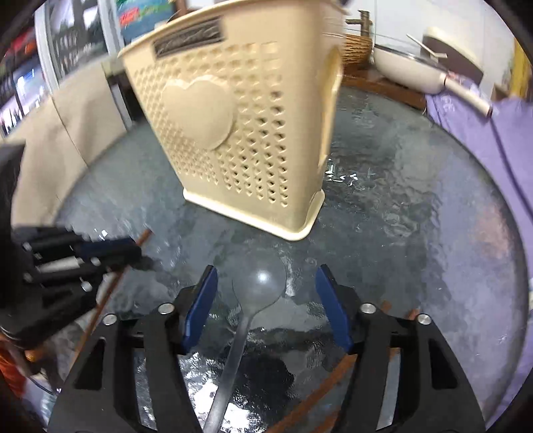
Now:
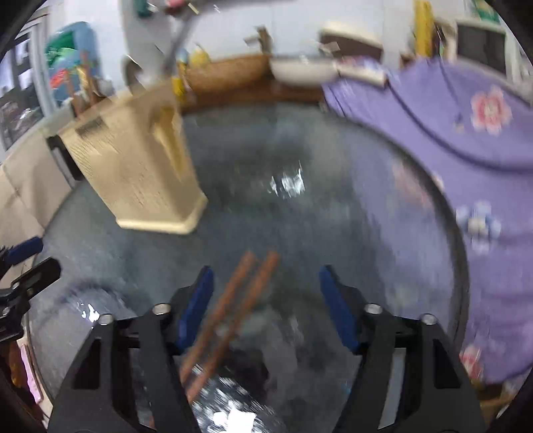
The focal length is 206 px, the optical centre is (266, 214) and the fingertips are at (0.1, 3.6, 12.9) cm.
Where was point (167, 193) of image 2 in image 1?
[300, 183]
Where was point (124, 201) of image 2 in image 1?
[208, 170]
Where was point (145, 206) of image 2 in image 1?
[241, 187]
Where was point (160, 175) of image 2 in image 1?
[306, 153]
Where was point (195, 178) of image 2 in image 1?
[323, 167]
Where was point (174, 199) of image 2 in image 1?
[304, 193]
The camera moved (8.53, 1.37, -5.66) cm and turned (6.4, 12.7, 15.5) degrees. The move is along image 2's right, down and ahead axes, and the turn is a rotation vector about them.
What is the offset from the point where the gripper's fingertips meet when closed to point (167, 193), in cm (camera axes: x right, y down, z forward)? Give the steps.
Same point in image 1: (300, 183)
Lens distortion: too large to triangulate
Depth ≈ 18.2 cm
Right of the camera ≈ -9.5 cm
Down from the camera ≈ -2.1 cm
Offset = (right, down, depth) − fingertips = (-9.5, -2.1, 18.2) − (0.1, 3.6, 12.9) = (-9.6, -5.7, 5.3) cm
Is that point where the fingertips would close? no
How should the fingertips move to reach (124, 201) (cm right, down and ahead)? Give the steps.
Same point in image 1: (208, 170)
Lens distortion: too large to triangulate
Depth ≈ 19.6 cm
Right of the camera ≈ -16.3 cm
Down from the camera ≈ -1.6 cm
Offset = (right, down, depth) − fingertips = (-16.3, -1.6, 19.6) − (0.1, 3.6, 12.9) = (-16.4, -5.2, 6.7) cm
Is that point where the fingertips would close? no
